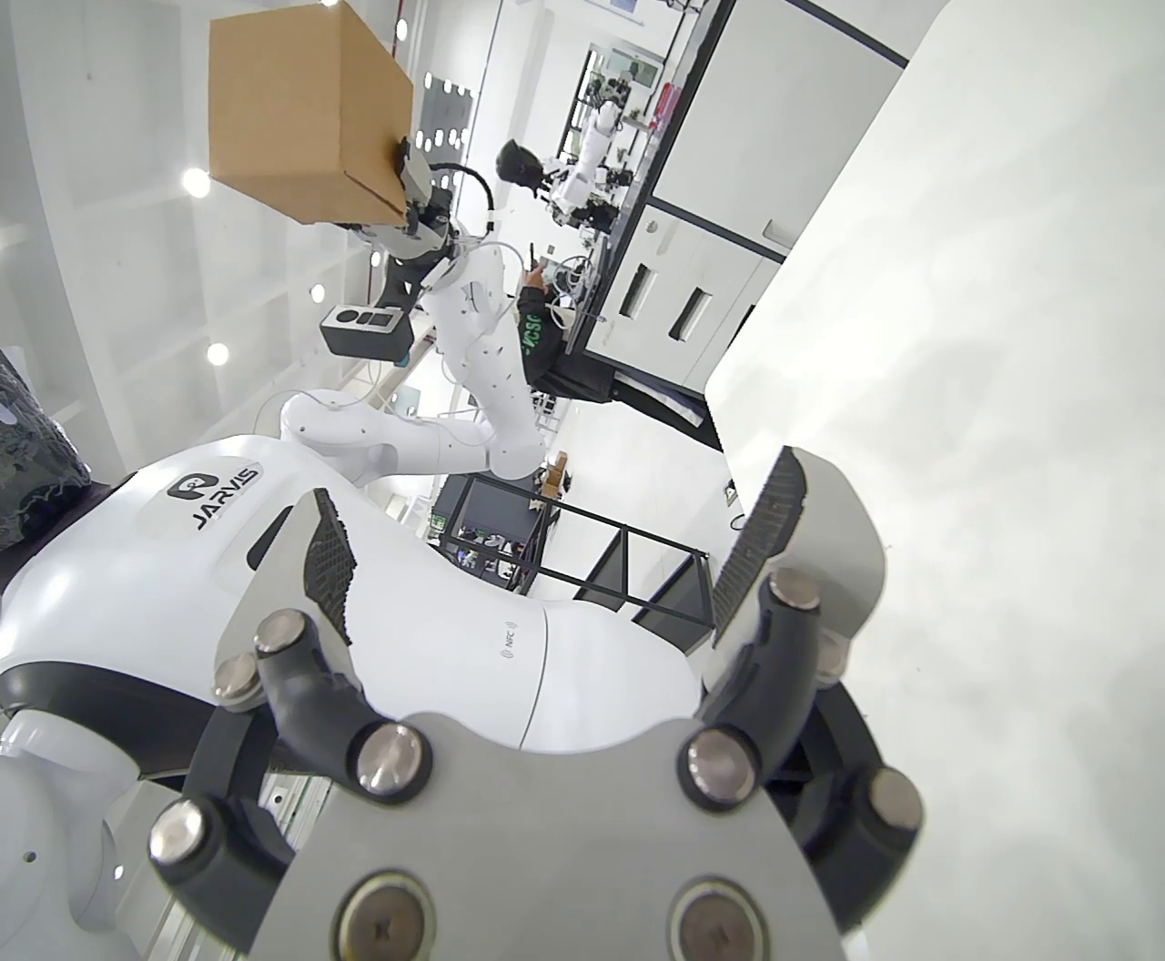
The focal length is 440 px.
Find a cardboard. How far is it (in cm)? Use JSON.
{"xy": [309, 98], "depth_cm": 20.3}
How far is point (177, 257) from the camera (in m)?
3.854
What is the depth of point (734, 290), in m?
0.908
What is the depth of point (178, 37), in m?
3.079
